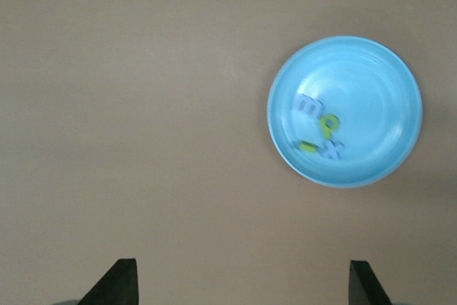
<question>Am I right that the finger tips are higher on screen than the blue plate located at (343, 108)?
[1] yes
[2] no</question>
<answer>[2] no</answer>
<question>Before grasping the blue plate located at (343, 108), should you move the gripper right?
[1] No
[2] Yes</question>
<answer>[2] Yes</answer>
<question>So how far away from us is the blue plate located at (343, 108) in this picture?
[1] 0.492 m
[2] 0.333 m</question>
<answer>[1] 0.492 m</answer>
